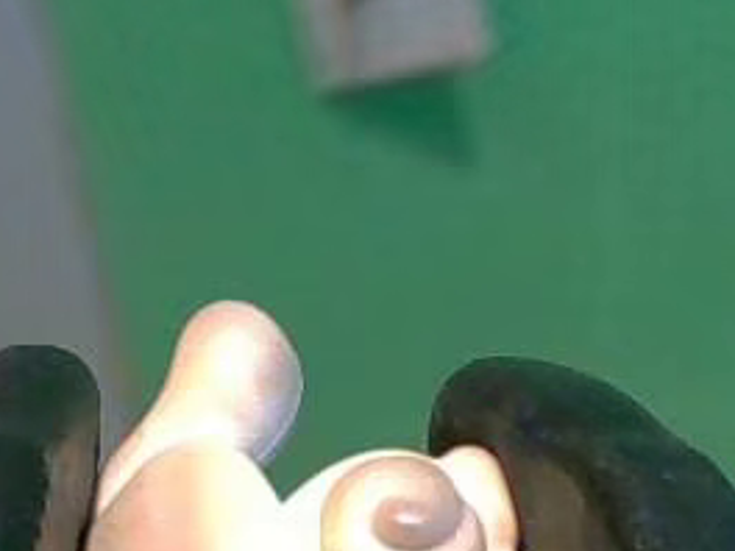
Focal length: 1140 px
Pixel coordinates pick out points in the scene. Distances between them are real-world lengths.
Straight-line distance, pixel [257, 318] to pixel [59, 532]?
Approximately 34 millimeters.
Straight-line distance, pixel [90, 82] to pixel [304, 51]?
Approximately 68 millimeters.
Straight-line distance, pixel [711, 513] to pixel [686, 37]?
Approximately 275 millimeters.
What's the depth of pixel [304, 51] in this frame?
Approximately 330 millimeters.
How far off is pixel [257, 318] from whoever took this picture?
Approximately 104 millimeters.
How far does pixel [343, 146] lie from the point of view of this shot?
Approximately 347 millimeters.
Which one is deeper in the image, pixel [711, 513] or pixel [686, 37]?
Pixel [686, 37].
